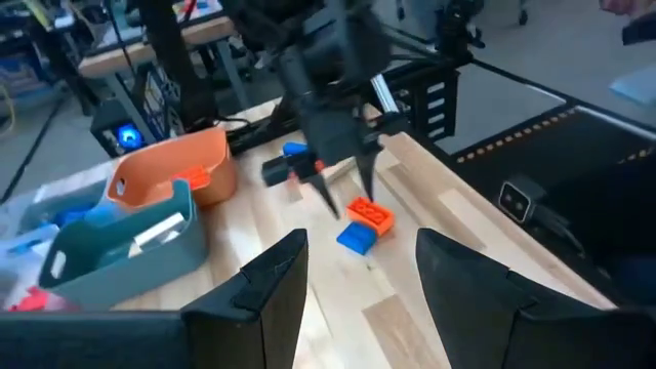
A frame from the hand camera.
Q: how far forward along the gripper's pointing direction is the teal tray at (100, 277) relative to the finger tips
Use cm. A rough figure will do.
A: About 26 cm
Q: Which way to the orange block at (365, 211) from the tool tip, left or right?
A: Right
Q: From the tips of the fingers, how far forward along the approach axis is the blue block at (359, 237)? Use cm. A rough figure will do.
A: About 31 cm
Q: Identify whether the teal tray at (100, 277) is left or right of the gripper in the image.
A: Left
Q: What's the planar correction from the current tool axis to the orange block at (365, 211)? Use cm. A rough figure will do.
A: Right by 4 cm / down by 14 cm
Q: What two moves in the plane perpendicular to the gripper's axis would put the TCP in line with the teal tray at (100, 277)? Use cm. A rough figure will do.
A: Left by 30 cm / down by 19 cm
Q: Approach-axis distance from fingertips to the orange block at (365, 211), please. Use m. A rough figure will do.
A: About 0.34 m
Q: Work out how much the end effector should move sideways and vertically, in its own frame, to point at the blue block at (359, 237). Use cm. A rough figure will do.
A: Right by 3 cm / down by 16 cm
